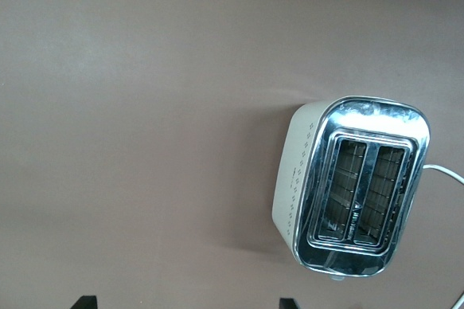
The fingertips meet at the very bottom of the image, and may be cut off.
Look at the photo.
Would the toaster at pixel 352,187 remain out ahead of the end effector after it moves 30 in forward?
No.
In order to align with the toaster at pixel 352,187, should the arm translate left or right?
Hmm, right.
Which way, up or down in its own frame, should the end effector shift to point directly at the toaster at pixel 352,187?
You'd move up.
